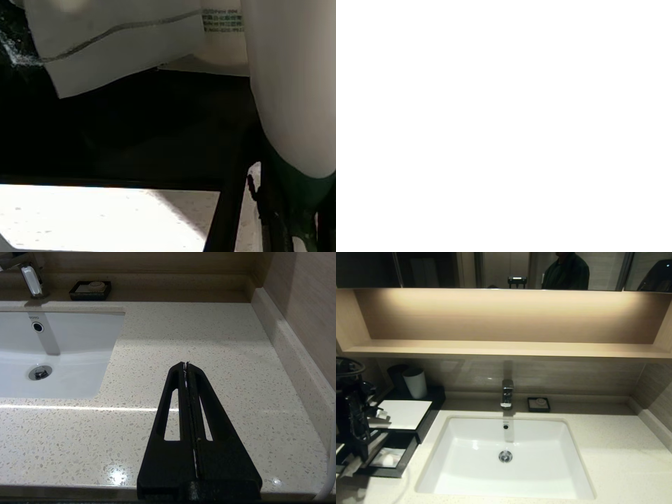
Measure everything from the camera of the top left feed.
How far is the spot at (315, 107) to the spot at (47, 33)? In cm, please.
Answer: approx. 6.6 centimeters
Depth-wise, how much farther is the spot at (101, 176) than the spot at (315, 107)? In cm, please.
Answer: approx. 6.2 centimeters
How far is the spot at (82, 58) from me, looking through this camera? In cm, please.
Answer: approx. 13.0 centimeters
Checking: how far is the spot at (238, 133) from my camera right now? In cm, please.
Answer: approx. 14.8 centimeters
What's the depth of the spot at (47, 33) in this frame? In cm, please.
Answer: approx. 12.0 centimeters
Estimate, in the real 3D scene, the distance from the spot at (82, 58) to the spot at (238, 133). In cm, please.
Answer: approx. 4.9 centimeters
